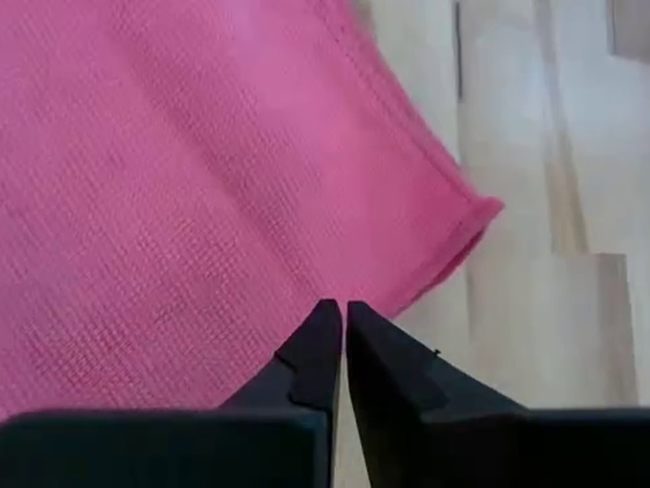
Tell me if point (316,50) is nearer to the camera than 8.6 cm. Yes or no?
no
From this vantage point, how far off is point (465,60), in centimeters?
approximately 17.5 cm
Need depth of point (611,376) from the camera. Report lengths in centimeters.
approximately 19.0 cm
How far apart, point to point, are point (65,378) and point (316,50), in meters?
approximately 0.121 m
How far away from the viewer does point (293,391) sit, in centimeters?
approximately 6.3 cm
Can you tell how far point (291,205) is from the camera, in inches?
approximately 5.3 in
